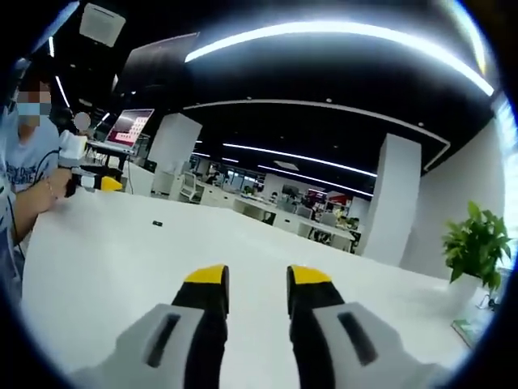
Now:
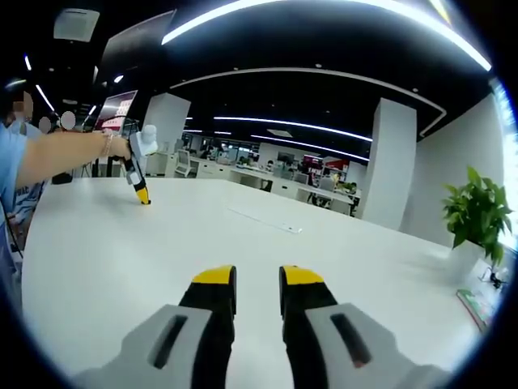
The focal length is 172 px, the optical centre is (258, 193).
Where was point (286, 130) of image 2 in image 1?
[292, 162]
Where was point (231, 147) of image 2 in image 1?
[236, 175]
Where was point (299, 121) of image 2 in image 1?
[306, 154]
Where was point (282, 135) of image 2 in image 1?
[288, 168]
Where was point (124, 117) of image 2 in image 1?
[138, 133]
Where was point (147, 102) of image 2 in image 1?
[160, 120]
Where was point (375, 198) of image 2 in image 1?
[377, 233]
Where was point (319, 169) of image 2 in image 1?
[322, 204]
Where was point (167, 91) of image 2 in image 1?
[180, 111]
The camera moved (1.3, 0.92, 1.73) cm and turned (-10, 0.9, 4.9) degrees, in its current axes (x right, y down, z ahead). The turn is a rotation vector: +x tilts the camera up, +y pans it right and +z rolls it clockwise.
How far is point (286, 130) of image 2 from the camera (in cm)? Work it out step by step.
Match in image 1: (292, 162)
Lens distortion: small
With the camera's turn undone = (292, 162) rotated by (10, -0.9, -4.9) degrees = (287, 127)
Disparity in y = 127 - 130 = -3 px, too small to triangulate
Estimated depth ≈ 428.2 cm
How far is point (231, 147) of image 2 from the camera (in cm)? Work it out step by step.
Match in image 1: (236, 175)
Lens distortion: small
With the camera's turn undone = (236, 175) rotated by (10, -0.9, -4.9) degrees = (230, 146)
Disparity in x = 230 - 231 = -1 px, too small to triangulate
Estimated depth ≈ 441.1 cm
